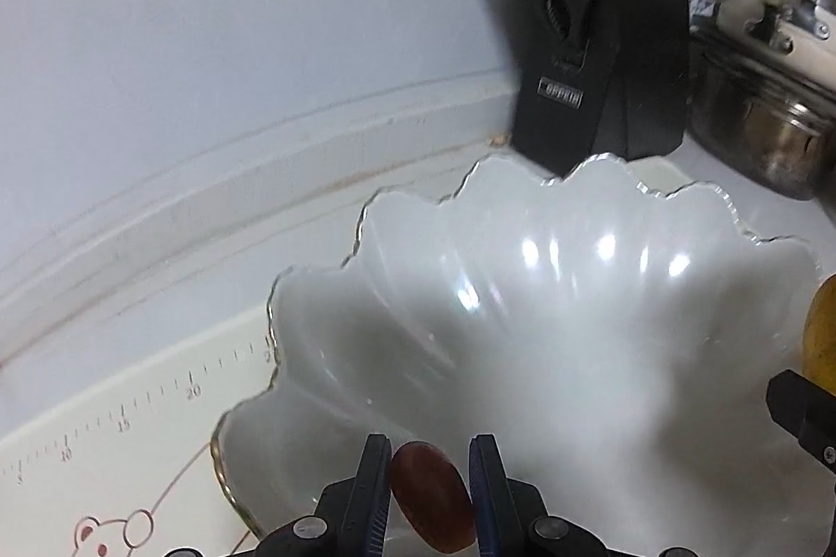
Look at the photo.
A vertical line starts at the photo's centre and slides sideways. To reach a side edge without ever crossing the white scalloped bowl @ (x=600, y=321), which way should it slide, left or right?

left

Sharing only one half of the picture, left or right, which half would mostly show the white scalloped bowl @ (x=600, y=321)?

right

